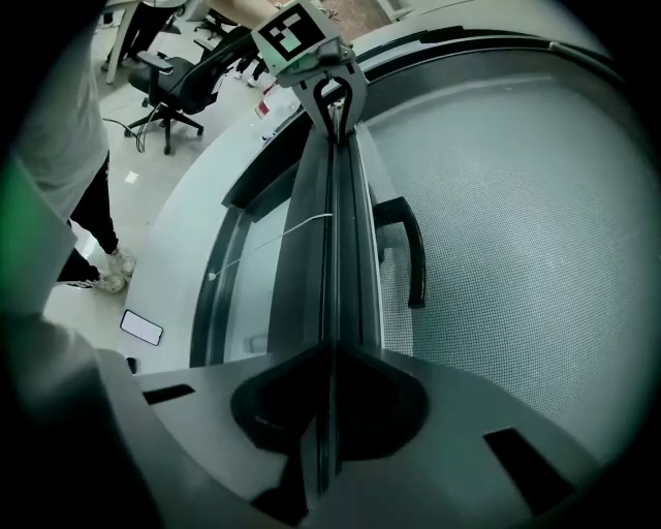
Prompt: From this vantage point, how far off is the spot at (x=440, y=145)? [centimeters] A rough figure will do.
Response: Seen from the camera, the spot at (x=440, y=145) lies at a depth of 19 centimeters.

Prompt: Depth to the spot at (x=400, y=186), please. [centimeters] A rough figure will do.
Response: From the viewpoint of this photo, the spot at (x=400, y=186) is 21 centimeters away.

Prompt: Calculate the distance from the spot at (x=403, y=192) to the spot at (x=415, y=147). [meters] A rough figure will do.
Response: The real-world distance between the spot at (x=403, y=192) and the spot at (x=415, y=147) is approximately 0.11 meters.

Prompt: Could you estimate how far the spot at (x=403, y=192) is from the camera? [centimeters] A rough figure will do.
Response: The camera is separated from the spot at (x=403, y=192) by 20 centimeters.

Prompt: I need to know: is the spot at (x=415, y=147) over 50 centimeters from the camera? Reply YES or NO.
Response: NO

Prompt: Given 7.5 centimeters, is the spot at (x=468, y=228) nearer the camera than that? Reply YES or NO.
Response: NO

